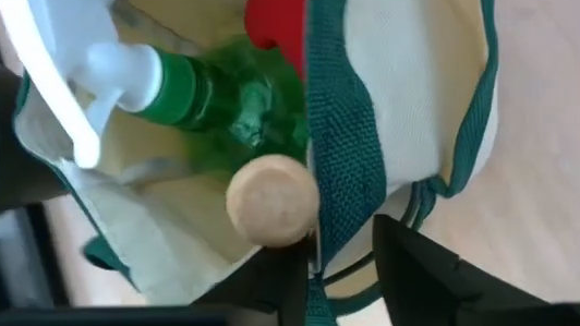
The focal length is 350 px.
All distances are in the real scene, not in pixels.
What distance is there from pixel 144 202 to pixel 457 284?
0.114 metres

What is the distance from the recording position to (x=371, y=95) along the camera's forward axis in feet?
0.305

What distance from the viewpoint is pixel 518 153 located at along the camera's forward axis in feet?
0.581

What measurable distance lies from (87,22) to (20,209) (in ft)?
1.104

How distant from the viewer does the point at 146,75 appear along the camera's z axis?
0.132 meters

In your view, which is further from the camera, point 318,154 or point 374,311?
point 374,311

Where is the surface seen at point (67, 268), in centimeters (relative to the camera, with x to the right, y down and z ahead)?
(-21.5, 10.2, 34.7)

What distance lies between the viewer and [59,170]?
0.409 ft

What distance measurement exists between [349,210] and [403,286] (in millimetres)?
22

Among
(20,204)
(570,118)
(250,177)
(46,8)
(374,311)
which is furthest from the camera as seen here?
(20,204)

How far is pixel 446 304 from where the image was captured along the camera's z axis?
2.34 inches

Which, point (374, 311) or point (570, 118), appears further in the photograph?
point (374, 311)

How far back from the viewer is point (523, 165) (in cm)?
17.6

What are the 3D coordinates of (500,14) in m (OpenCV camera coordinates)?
(0.112, -0.079, 0.182)

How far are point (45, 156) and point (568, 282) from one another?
0.233 metres

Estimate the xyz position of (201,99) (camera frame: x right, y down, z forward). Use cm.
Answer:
(-3.7, -2.7, 15.1)

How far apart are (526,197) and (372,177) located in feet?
0.432

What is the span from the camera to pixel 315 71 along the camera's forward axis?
0.280 ft

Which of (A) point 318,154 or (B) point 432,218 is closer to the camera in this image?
(A) point 318,154

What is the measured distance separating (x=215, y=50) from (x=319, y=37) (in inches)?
4.18

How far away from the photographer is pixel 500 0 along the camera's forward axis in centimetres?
18.2

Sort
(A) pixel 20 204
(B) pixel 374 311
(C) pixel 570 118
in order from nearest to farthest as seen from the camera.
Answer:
(C) pixel 570 118 < (B) pixel 374 311 < (A) pixel 20 204

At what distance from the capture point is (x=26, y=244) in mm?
359
